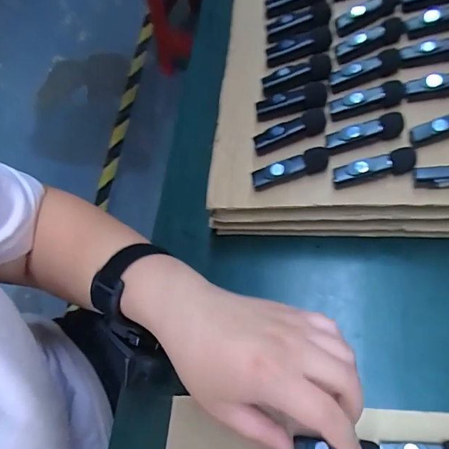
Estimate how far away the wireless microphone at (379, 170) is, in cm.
31.5
